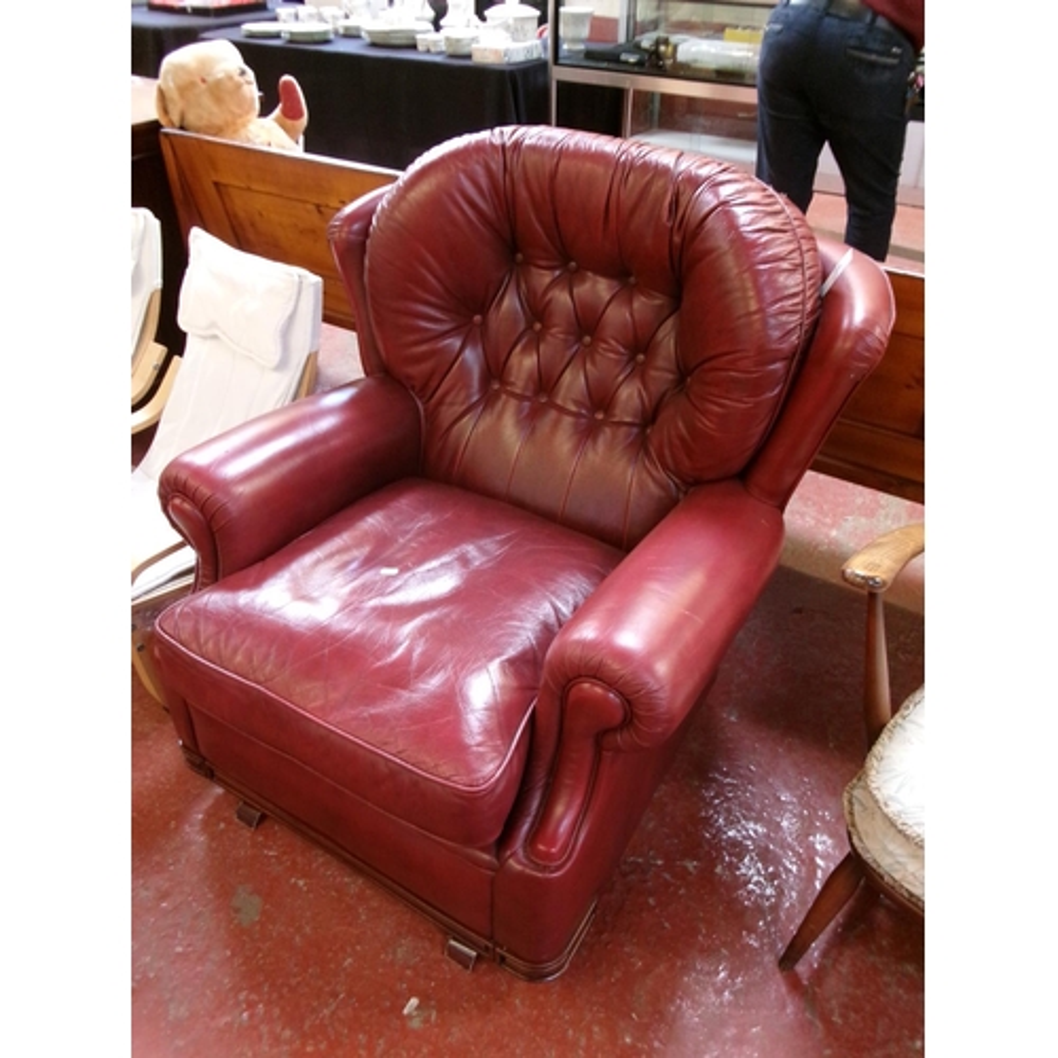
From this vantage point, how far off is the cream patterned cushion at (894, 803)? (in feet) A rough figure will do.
5 feet

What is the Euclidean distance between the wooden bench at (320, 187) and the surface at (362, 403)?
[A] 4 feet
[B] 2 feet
[B] 2 feet

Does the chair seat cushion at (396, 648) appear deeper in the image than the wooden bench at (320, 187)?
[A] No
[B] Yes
[A] No

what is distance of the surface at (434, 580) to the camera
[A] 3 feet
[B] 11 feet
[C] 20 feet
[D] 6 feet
[D] 6 feet

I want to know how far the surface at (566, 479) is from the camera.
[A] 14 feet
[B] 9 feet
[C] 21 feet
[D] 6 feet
[D] 6 feet

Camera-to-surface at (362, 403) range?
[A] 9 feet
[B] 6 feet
[B] 6 feet

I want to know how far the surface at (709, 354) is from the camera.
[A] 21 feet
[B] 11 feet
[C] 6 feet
[C] 6 feet

